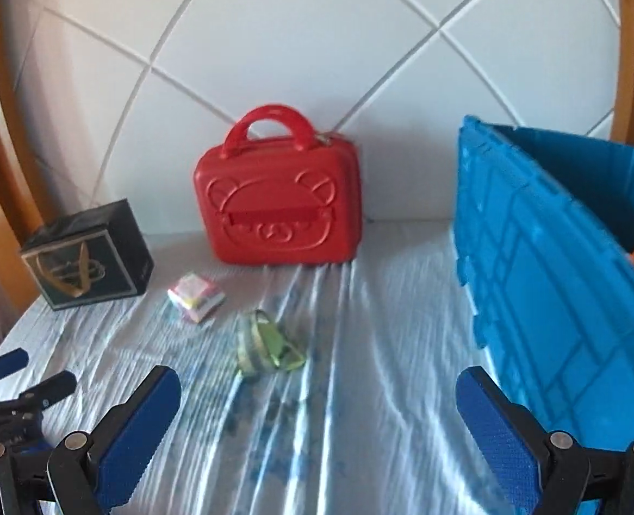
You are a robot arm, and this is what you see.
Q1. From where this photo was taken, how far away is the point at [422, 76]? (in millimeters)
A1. 563 millimeters

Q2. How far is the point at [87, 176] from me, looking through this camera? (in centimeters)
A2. 73.4 centimeters

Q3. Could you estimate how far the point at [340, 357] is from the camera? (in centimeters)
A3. 46.7 centimeters

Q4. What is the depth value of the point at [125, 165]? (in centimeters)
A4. 71.5 centimeters

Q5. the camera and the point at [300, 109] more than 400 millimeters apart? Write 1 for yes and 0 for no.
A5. 1

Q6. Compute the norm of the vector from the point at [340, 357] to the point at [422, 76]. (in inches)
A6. 21.1 inches

